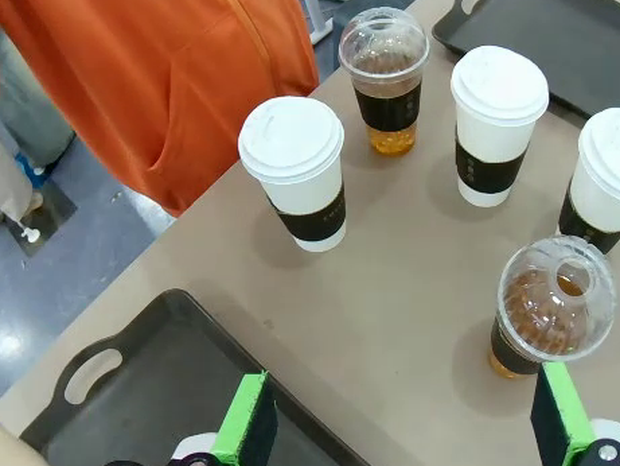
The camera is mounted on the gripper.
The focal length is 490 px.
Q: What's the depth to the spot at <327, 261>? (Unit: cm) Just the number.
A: 52.4
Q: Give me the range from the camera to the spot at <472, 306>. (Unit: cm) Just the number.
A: 47.1
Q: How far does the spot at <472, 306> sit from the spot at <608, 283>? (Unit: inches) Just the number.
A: 7.4
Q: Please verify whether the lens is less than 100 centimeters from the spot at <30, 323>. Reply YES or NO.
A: NO.
